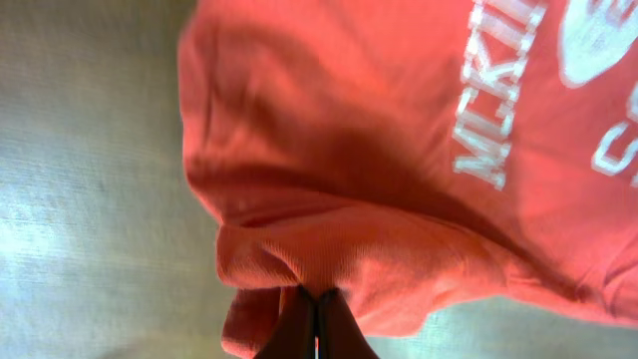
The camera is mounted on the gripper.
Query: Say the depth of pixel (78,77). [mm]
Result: 157
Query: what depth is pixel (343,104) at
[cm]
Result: 18
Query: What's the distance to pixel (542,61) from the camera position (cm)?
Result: 18
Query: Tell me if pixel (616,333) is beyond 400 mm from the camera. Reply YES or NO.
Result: NO
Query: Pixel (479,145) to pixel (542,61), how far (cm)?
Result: 6
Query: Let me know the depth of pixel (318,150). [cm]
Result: 18
